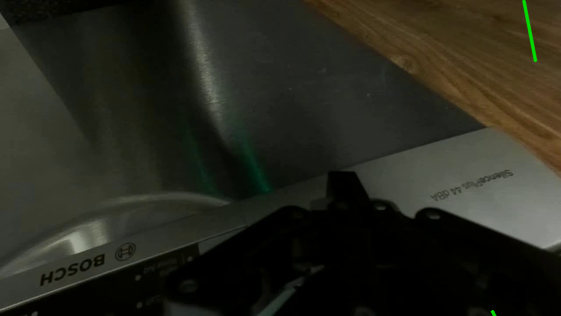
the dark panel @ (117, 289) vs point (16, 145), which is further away Point (16, 145)
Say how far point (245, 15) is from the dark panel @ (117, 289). Approximately 43.4 cm
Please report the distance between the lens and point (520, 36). Approximately 38.8 cm
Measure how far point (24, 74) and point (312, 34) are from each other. Approximately 37.6 cm
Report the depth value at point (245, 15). Approximately 49.3 cm
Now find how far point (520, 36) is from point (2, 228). Approximately 54.3 cm
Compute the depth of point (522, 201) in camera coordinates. Approximately 19.8 cm
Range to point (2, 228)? Approximately 22.2 cm
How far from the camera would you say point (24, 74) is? Approximately 41.6 cm
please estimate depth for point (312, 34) Approximately 42.1 cm
